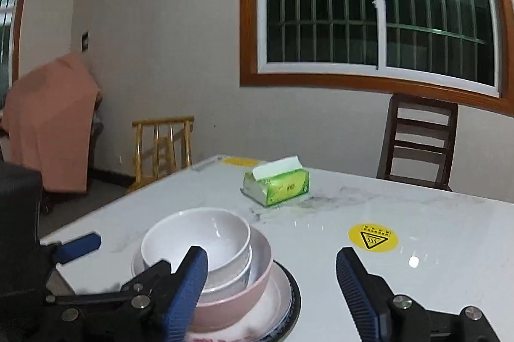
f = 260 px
- the green tissue pack - width: 9.5 centimeters
- physical length of the green tissue pack: 16.2 centimeters
- greater camera distance (the plain pink bowl at column 220, row 314, the white bowl at column 222, row 232): the white bowl
- depth reading for the green tissue pack: 58.4 centimeters
